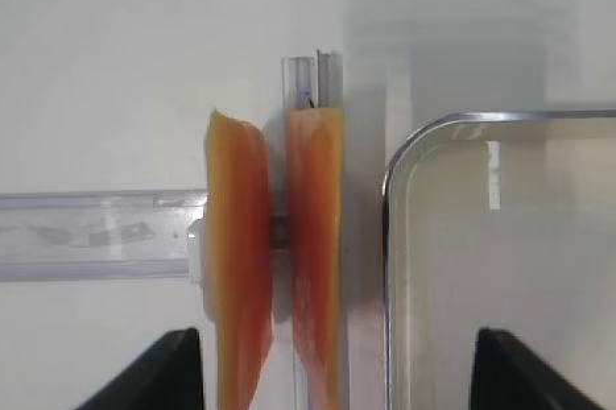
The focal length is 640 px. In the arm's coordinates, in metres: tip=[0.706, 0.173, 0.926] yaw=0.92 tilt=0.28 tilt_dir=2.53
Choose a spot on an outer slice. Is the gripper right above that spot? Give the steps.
Outer slice: pixel (236, 241)
Where the gripper would land: (338, 296)
Gap right in the picture ~ -0.026 m
Gap up in the picture ~ 0.014 m
Picture right, in the arm's axes = (cos(yaw), sin(yaw)) = (cos(0.92), sin(0.92)) = (0.606, 0.796)
Picture up, in the arm's axes = (-sin(yaw), cos(yaw)) = (-0.796, 0.606)
Move = gap right * picture right + gap up * picture up = -0.026 * (0.606, 0.796) + 0.014 * (-0.796, 0.606) = (-0.027, -0.012) m
New position = tip + move = (0.706, 0.173) + (-0.027, -0.012) = (0.679, 0.161) m
Distance to move = sqrt((-0.027)**2 + (-0.012)**2) = 0.030 m
Lined up (within 0.02 m)? 0.030 >= 0.02, so no
